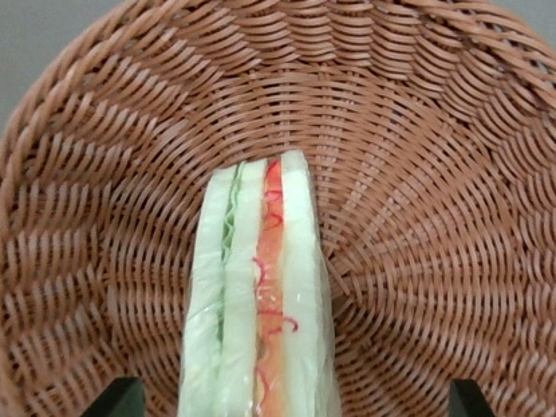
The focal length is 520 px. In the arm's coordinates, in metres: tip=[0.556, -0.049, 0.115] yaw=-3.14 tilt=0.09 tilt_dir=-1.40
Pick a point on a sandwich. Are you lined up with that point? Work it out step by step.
Sandwich: at (257, 319)
Going straight down, the gripper lands at: (303, 370)
Error right in the picture ≈ -0.017 m
Error up in the picture ≈ 0.015 m
Picture right, in the arm's axes = (cos(yaw), sin(yaw)) = (cos(-3.14), sin(-3.14)) = (-1.000, -0.002)
Picture up, in the arm's axes = (-sin(yaw), cos(yaw)) = (0.002, -1.000)
Move = error right × picture right + error up × picture up = -0.017 × (-1.000, -0.002) + 0.015 × (0.002, -1.000) = (0.017, -0.015) m
Goal = tip + move = (0.556, -0.049) + (0.017, -0.015) = (0.573, -0.064) m
Distance to move = √(0.017² + (-0.015)²) = 0.023 m
Lined up (within 0.02 m)? 0.023 ≥ 0.02, so no
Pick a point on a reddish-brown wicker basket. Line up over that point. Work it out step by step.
Reddish-brown wicker basket: at (469, 161)
Going straight down, the gripper lands at: (303, 370)
Error right in the picture ≈ 0.077 m
Error up in the picture ≈ 0.073 m
Picture right, in the arm's axes = (cos(yaw), sin(yaw)) = (cos(-3.14), sin(-3.14)) = (-1.000, -0.002)
Picture up, in the arm's axes = (-sin(yaw), cos(yaw)) = (0.002, -1.000)
Move = error right × picture right + error up × picture up = 0.077 × (-1.000, -0.002) + 0.073 × (0.002, -1.000) = (-0.077, -0.073) m
Goal = tip + move = (0.556, -0.049) + (-0.077, -0.073) = (0.479, -0.122) m
Distance to move = √((-0.077)² + (-0.073)²) = 0.106 m
Lined up before moving (within 0.02 m)? 0.106 ≥ 0.02, so no
